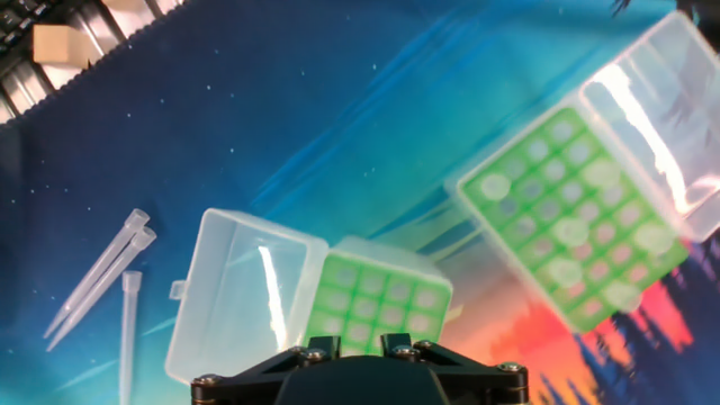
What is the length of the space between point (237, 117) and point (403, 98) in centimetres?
14.8

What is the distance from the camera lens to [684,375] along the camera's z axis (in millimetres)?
453

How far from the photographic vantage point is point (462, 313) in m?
0.457

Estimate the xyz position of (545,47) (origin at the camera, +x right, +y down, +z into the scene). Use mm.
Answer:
(155, -139, 439)

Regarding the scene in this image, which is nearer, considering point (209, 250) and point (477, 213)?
point (477, 213)

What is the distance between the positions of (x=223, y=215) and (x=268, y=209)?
0.090 metres

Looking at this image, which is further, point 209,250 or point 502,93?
point 502,93

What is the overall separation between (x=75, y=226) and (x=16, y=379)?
15.8cm

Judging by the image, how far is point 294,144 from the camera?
0.454 m

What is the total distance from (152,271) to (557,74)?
0.400 meters

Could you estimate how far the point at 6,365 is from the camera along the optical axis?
47.4 cm

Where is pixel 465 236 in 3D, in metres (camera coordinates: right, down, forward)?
(0.090, 0.024, 0.453)

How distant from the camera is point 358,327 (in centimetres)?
32.7

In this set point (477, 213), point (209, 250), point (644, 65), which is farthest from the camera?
point (644, 65)

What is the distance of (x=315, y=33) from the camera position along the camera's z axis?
44.6 centimetres

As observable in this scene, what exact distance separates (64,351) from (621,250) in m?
0.477

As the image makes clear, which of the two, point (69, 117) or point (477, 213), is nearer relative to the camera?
point (477, 213)

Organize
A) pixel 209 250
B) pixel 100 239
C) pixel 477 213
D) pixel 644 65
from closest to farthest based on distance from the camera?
pixel 477 213 → pixel 209 250 → pixel 644 65 → pixel 100 239

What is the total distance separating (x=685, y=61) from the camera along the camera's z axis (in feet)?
1.405

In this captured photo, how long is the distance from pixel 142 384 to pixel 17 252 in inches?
6.57

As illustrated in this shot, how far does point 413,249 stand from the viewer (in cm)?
45.6

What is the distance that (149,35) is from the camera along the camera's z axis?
45.2 centimetres

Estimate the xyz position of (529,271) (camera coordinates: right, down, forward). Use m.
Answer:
(0.105, 0.040, 0.324)
